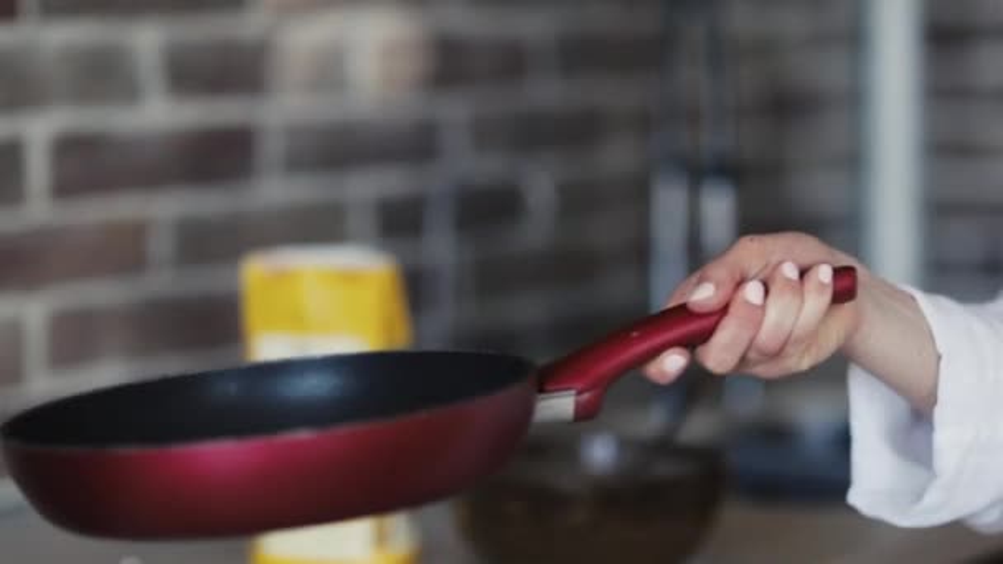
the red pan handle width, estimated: 0.02 m.
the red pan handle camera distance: 1.87 m.
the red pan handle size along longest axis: 0.20 m.
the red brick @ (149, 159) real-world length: 0.17 m.
